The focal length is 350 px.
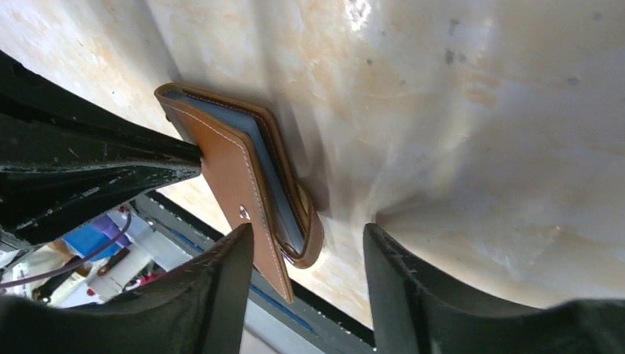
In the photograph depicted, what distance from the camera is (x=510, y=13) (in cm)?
6.7

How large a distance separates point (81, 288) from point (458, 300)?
3.709 ft

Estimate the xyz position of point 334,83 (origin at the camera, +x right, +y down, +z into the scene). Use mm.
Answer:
(7, -29, 108)

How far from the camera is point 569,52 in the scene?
65mm

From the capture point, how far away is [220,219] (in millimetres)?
294

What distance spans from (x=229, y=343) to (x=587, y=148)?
10.3 centimetres

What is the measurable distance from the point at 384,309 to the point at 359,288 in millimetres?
115

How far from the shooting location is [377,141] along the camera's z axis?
0.113m

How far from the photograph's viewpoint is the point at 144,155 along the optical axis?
0.151m

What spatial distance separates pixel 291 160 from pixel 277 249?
1.72 inches

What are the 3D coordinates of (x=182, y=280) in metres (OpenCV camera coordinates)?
(-0.032, 0.025, 0.085)

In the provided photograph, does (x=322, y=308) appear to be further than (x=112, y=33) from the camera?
Yes

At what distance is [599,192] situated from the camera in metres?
0.079

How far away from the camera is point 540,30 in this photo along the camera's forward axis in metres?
0.065

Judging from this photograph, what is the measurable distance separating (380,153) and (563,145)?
0.052 metres

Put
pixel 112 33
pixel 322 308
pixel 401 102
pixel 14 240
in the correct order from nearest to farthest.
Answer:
pixel 401 102
pixel 14 240
pixel 112 33
pixel 322 308

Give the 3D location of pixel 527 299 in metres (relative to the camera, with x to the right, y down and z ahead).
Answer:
(0.077, 0.044, 0.121)

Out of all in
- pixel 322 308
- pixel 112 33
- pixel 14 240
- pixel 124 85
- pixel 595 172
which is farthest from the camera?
pixel 322 308

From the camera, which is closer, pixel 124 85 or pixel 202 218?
pixel 124 85

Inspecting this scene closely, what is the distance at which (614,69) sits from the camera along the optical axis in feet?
0.205

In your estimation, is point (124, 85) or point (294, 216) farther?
point (124, 85)

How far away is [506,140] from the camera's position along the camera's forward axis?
0.278 ft

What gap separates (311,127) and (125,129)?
0.264 ft
